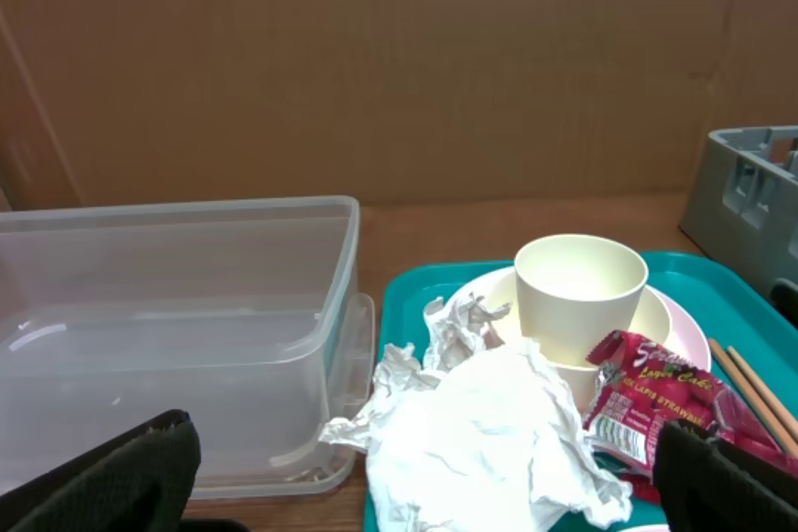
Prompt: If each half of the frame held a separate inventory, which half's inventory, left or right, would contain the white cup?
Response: Right

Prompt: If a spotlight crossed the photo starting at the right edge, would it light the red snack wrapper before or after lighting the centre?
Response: Before

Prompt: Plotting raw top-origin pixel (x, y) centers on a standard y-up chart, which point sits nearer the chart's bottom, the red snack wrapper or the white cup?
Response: The white cup

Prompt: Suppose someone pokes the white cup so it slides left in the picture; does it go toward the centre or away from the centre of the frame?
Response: Toward the centre

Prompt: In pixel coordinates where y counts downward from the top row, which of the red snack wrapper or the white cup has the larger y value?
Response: The red snack wrapper

